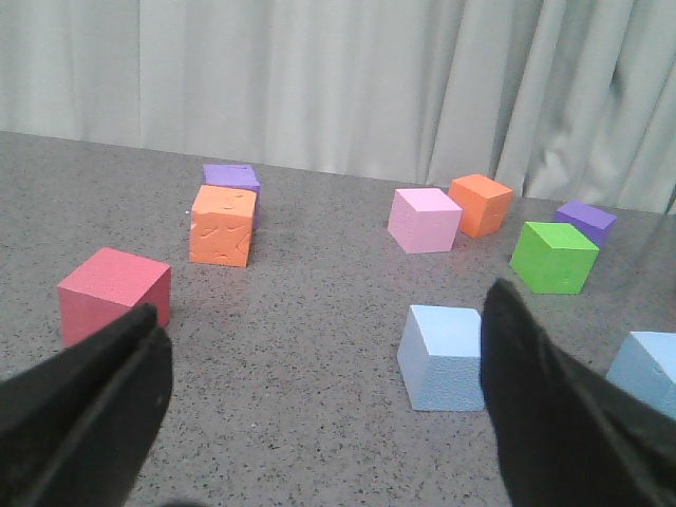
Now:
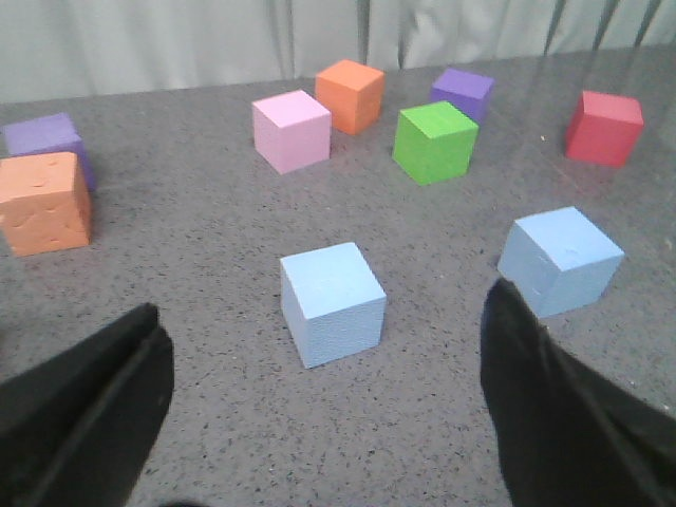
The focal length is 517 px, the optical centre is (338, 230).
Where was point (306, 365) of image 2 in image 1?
[414, 407]
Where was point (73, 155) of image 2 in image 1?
[254, 194]
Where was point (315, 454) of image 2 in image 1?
[414, 480]
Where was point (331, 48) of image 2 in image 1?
[465, 166]
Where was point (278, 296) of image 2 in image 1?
[395, 345]
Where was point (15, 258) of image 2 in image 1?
[190, 262]
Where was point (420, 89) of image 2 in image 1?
[540, 216]
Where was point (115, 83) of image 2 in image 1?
[282, 158]
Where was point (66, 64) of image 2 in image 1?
[250, 136]
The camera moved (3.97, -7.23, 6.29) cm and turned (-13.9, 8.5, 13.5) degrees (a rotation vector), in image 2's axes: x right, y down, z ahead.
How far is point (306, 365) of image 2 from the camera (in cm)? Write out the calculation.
Match in image 1: (414, 407)
Lens distortion: small
With the camera's turn undone = (414, 407) rotated by (13.9, -8.5, -13.5) degrees = (358, 262)
Parallax in y = 262 - 365 = -103 px
Pixels from centre = 262 - 230 = 32 px
Depth = (focal length × move down - pixels from centre × move ahead) / parallax = (517 × (-7.23) - 32 × 6.29) / (-103) = (-3737.91 - 201.28) / (-103) = -3939.19 / (-103) = 38.2 cm
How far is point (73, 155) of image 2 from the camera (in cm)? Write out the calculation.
Match in image 1: (254, 194)
Lens distortion: small
With the camera's turn undone = (254, 194) rotated by (13.9, -8.5, -13.5) degrees = (145, 93)
Parallax in x = 145 - 73 = 72 px
Pixels from centre = 145 - 338 = -193 px
Depth = (focal length × move right - pixels from centre × move ahead) / parallax = (517 × 3.97 - (-193) × 6.29) / 72 = (2052.49 - (-1213.97)) / 72 = 3266.46 / 72 = 45.4 cm
